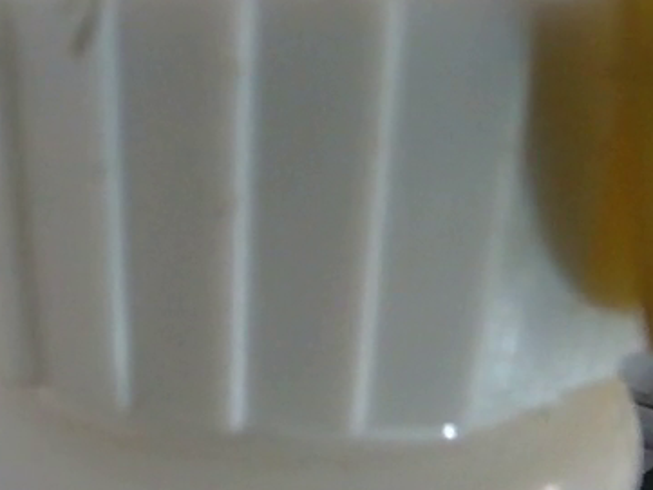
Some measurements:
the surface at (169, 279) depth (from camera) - 5.0 cm
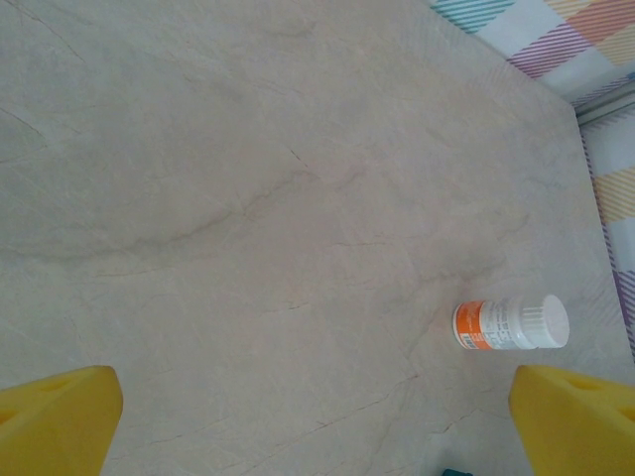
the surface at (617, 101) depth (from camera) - 67.0 cm
